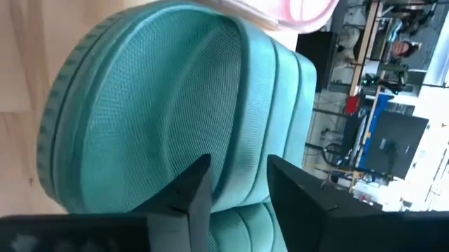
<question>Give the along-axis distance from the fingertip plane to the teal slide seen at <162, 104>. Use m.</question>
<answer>Around 0.005 metres to go.</answer>
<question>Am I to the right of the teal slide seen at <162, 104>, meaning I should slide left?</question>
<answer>Yep.</answer>
